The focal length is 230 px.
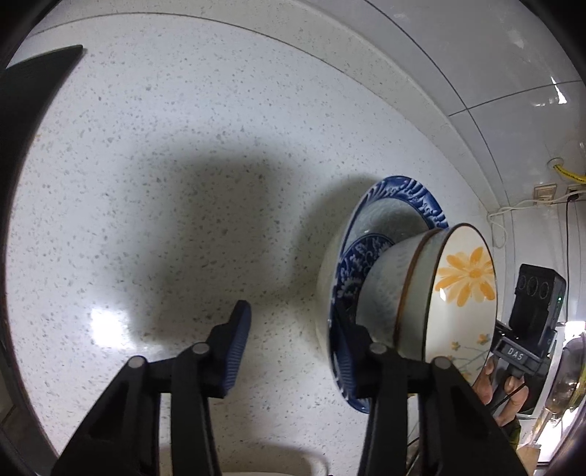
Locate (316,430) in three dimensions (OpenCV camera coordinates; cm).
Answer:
(2.3, 16.2, 14.9)

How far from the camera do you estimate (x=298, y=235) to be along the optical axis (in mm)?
151

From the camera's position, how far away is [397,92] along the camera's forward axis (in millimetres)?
207

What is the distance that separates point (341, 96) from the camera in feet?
0.610

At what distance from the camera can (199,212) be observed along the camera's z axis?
0.394 ft

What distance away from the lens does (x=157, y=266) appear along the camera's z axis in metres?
0.107

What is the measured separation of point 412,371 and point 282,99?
0.627 ft

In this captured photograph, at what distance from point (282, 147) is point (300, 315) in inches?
4.63

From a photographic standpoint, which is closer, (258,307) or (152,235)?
(152,235)

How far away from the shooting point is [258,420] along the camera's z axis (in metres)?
0.127

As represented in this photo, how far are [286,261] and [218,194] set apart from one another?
61mm

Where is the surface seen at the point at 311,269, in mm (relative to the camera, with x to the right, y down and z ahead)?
(15, 16, 155)

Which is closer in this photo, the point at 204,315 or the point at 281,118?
the point at 204,315

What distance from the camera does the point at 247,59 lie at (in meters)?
0.136

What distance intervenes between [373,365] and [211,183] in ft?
0.405

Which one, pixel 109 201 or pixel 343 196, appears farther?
pixel 343 196

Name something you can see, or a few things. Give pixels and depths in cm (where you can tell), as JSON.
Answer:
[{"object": "blue plate", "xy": [399, 205], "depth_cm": 16.1}, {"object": "wall", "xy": [494, 73]}, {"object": "speckled tabletop", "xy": [165, 165], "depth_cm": 11.0}, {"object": "flowered bowl", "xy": [432, 293]}]

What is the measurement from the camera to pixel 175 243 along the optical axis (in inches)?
4.44
